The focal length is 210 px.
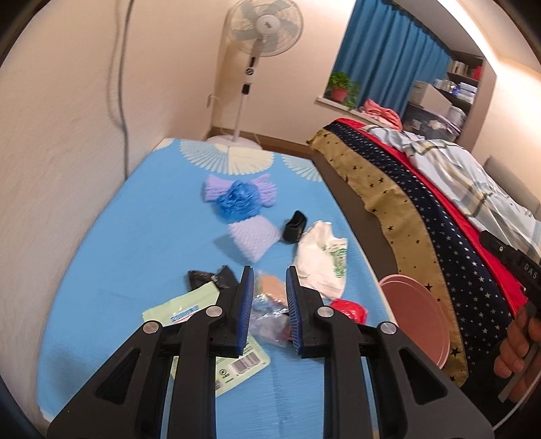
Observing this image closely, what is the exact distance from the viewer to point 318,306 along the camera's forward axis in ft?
0.280

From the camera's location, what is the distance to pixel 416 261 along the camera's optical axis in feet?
1.463

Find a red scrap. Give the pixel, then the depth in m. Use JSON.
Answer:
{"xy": [350, 309], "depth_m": 0.238}

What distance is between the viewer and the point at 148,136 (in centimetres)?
40.7

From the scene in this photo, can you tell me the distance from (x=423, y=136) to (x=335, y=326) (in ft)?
8.510

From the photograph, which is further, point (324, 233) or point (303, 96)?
point (303, 96)

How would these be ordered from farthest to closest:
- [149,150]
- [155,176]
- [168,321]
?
[149,150] → [155,176] → [168,321]

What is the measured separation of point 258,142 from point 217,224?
4.458 feet

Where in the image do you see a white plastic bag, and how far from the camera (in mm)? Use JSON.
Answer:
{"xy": [323, 260], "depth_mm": 314}

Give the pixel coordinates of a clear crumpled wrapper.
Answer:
(271, 317)

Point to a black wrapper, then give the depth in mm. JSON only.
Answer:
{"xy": [208, 279], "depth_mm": 241}

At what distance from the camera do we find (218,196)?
0.358 metres

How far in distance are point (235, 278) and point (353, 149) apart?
2.617 ft

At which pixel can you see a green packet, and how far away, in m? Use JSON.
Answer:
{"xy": [245, 368], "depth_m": 0.172}

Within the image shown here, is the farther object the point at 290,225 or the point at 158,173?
the point at 158,173

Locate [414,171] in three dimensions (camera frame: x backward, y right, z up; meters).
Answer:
(-0.535, 0.452, 0.156)

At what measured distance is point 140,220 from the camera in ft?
0.930

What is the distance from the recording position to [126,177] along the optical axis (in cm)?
34.4

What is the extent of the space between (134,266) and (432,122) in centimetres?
264.5

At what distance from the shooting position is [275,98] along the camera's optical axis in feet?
4.419

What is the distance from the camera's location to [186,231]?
299 millimetres

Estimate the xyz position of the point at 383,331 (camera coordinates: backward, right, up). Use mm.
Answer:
(-62, 43, -42)

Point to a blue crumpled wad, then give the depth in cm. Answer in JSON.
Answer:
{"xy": [238, 201], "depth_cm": 35.8}
